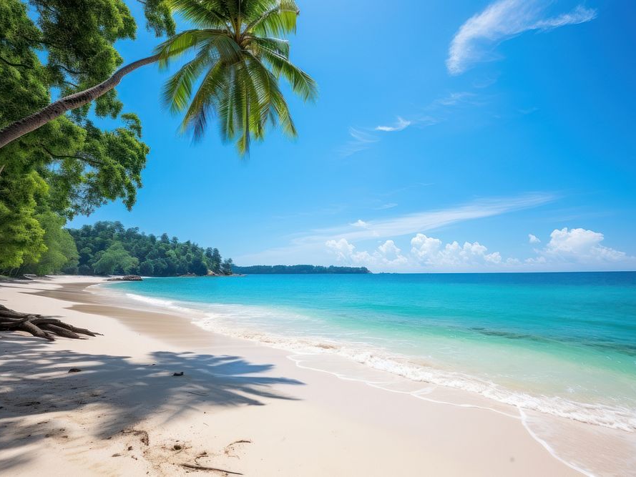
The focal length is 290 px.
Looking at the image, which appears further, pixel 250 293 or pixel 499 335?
pixel 250 293

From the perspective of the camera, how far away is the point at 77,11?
6.72 metres

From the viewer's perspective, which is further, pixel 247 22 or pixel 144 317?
pixel 144 317

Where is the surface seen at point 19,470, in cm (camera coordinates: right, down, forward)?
(-200, 156, 198)

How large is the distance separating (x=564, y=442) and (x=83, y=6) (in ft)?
39.2

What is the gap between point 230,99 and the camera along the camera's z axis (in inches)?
414

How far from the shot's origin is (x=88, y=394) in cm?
347

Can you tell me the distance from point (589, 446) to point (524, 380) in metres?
3.07

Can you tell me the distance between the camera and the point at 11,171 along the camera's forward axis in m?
8.06

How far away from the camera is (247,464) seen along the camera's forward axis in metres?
2.40

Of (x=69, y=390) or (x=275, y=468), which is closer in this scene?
(x=275, y=468)

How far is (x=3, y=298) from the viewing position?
15.0 metres

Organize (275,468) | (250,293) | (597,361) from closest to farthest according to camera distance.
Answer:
(275,468) < (597,361) < (250,293)

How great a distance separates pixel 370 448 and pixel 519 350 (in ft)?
29.9

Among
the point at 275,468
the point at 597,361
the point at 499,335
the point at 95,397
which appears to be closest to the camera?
the point at 275,468

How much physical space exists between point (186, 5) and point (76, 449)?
36.3 ft

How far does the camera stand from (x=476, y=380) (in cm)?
623

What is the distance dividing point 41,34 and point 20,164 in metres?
3.34

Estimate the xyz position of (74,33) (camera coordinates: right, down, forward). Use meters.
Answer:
(-5.80, -4.89, 7.02)

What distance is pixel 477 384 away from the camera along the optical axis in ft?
19.4

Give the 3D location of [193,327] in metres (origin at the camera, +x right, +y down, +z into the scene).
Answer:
(-5.15, 3.67, 12.14)

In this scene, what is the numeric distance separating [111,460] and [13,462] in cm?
60

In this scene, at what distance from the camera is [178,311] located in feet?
61.0
